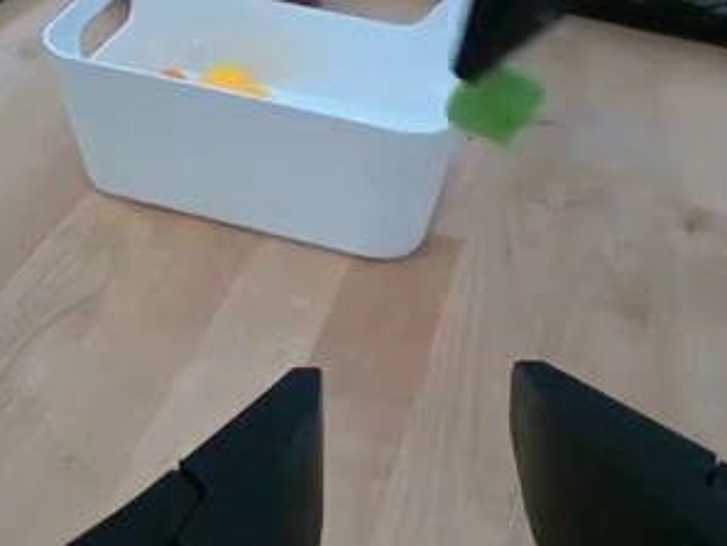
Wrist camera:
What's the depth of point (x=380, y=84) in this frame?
~45.7 centimetres.

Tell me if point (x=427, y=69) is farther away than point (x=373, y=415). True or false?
True.

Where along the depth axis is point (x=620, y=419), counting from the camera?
~8.7 centimetres.

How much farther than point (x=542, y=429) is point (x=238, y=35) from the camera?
~36.1 centimetres.

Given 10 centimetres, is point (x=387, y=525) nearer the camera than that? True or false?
False.

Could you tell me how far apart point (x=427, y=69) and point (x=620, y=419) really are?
~38.5 centimetres.

